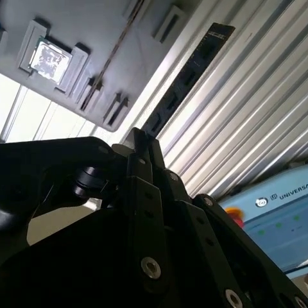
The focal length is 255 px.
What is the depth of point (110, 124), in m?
0.30
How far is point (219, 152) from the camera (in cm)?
34.9
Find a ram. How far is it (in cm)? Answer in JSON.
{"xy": [185, 77], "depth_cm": 13.5}
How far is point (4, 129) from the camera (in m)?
0.33
